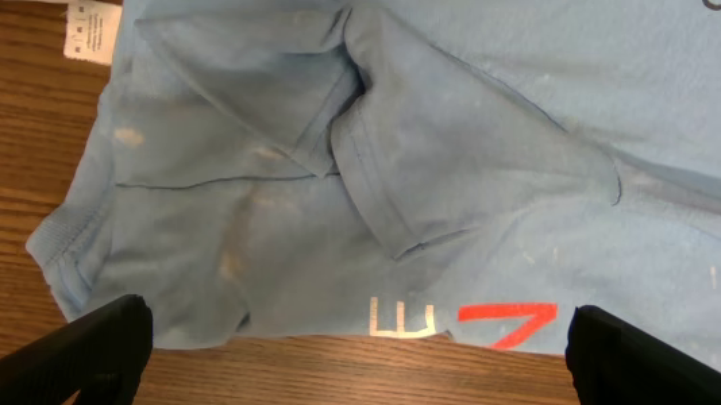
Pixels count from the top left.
Prompt: How far should the jaws open to grab the small white tag at (93, 15), in cm? Roughly is fine.
Response: I'd say 2 cm.

Prompt: Tell me the distance from the viewpoint to the small white tag at (93, 15). Give it in cm. Roughly is fine.
Response: I'd say 19 cm.

